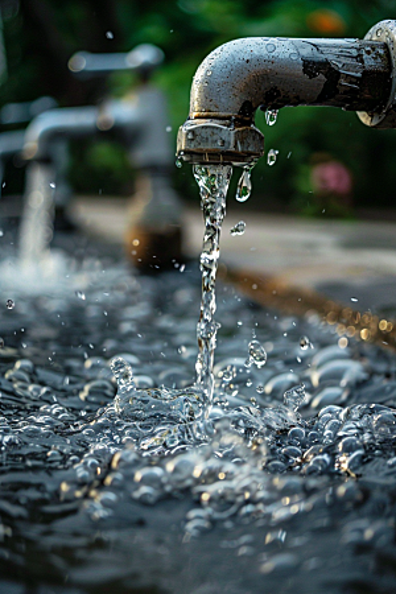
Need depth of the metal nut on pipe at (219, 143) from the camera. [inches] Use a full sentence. Measured from the camera, the metal nut on pipe at (219, 143) is 15.4 in away.
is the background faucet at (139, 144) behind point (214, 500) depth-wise yep
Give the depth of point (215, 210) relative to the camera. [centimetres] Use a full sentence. Measured from the camera, point (215, 210) is 44.4 cm away.
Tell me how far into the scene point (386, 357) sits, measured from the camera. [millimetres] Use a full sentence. Point (386, 357) is at a depth of 522 mm.
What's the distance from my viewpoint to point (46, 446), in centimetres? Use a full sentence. Along the camera's viewing axis, point (46, 446) is 41.1 cm out.
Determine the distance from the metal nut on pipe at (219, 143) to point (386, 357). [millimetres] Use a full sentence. Measured in 3D, the distance from the metal nut on pipe at (219, 143) to point (386, 357) is 181 mm.
